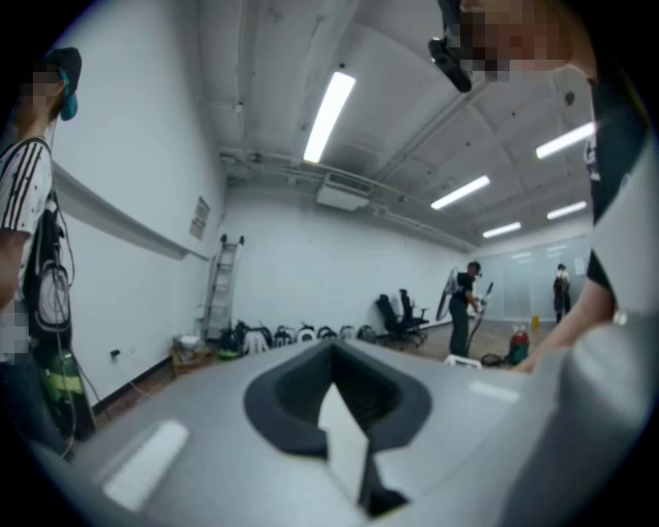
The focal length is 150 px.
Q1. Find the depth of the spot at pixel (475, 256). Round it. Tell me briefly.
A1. Looks like 4.9m.

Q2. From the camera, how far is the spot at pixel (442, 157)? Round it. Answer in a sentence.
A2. The camera is 2.3m from the spot at pixel (442, 157).

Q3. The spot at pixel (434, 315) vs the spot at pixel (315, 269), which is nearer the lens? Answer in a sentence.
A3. The spot at pixel (315, 269) sits closer.

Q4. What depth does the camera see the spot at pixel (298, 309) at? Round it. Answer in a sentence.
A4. I'd estimate 2.7m.

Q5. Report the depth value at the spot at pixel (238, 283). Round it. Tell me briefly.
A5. Around 2.5m.

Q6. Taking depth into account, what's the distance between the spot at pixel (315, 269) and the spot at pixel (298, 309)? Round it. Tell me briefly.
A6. About 0.8m.

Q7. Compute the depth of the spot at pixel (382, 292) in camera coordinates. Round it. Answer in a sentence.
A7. I'd estimate 3.5m.

